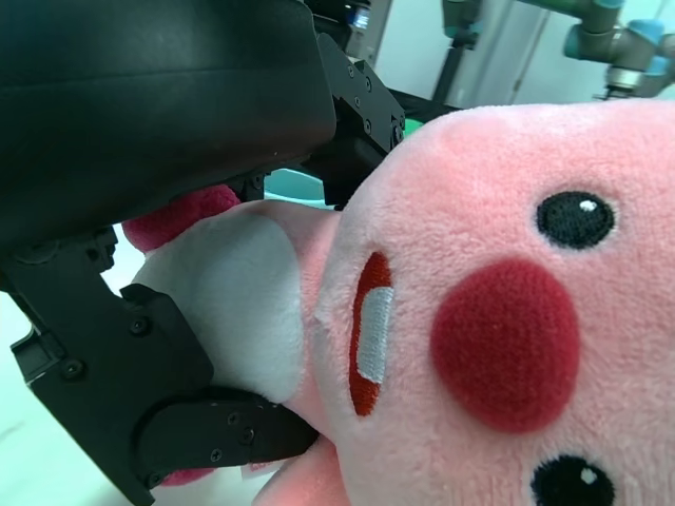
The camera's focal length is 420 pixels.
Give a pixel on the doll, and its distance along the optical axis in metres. (x=496, y=306), 0.06 m
